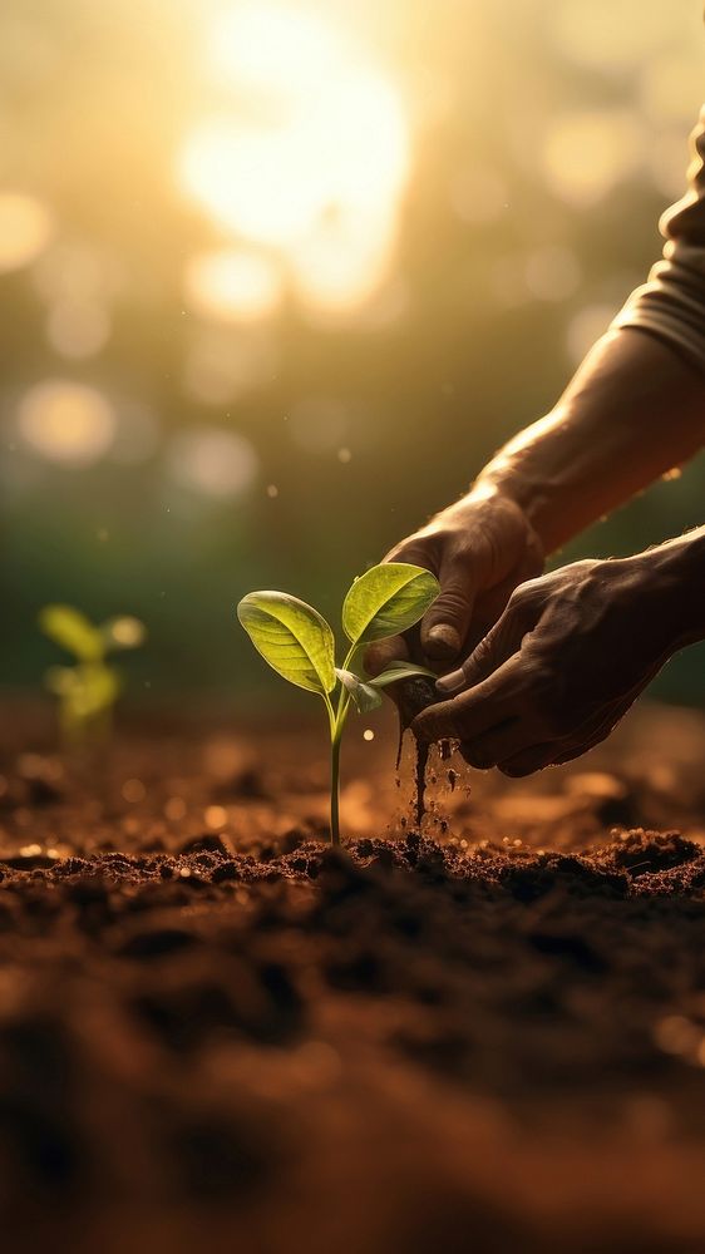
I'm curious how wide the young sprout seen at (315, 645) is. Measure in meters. 0.114
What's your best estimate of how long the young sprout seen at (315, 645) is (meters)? 0.160
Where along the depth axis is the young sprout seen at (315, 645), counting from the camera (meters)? 0.823
